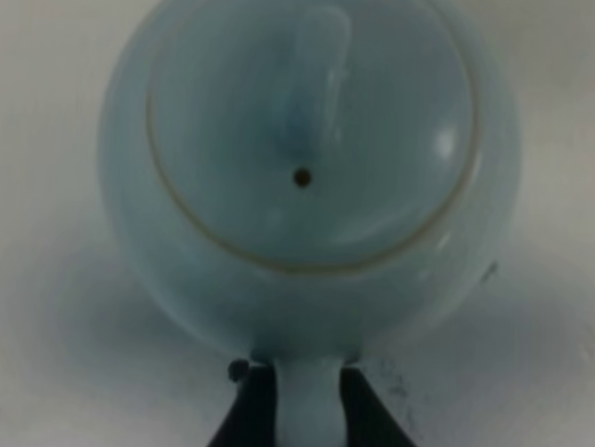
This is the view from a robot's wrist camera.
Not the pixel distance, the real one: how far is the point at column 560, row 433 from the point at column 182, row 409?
111 mm

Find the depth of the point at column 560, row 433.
203 mm

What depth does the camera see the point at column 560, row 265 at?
203 mm

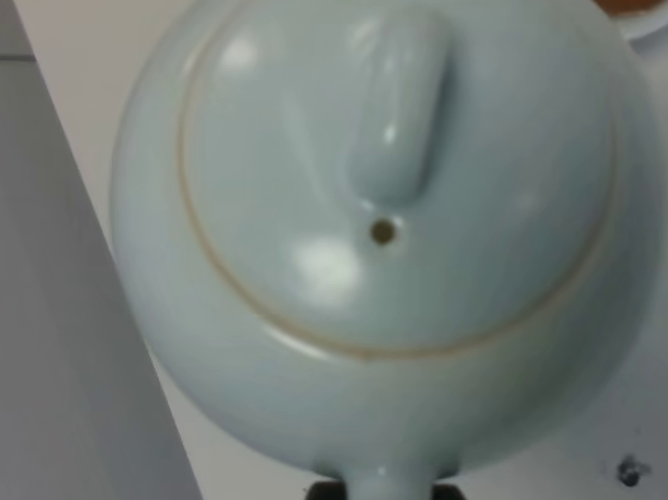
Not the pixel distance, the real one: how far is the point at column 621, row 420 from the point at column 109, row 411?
337 mm

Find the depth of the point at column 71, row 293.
565 mm

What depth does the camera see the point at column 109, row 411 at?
554 mm

